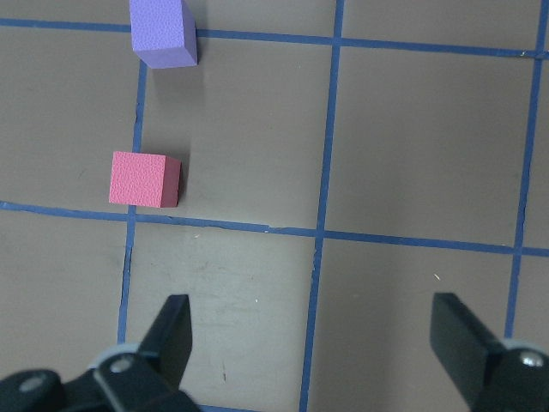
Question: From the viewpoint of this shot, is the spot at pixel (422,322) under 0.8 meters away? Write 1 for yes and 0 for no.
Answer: 1

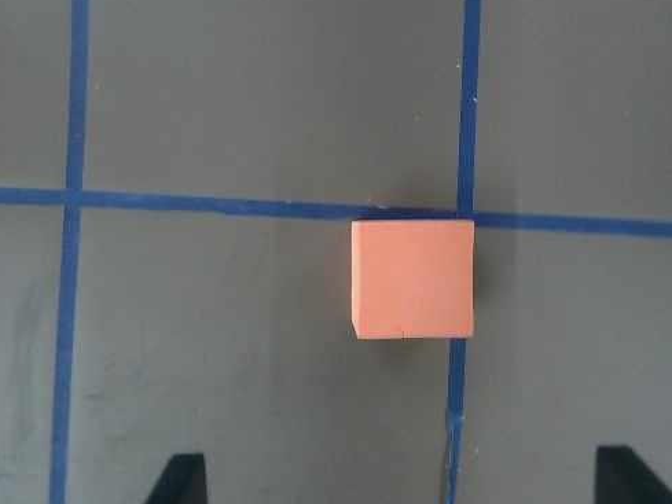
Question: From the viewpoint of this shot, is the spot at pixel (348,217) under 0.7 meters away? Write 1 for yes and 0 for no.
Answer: 1

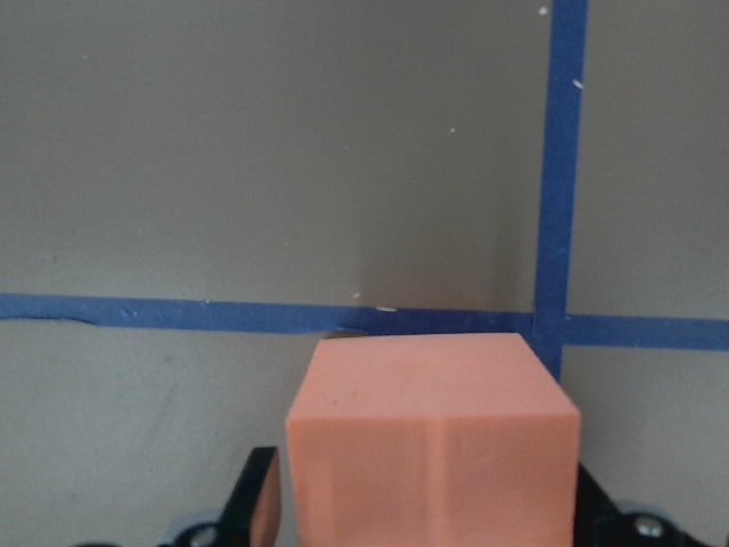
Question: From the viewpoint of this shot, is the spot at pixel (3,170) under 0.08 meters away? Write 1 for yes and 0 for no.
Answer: 0

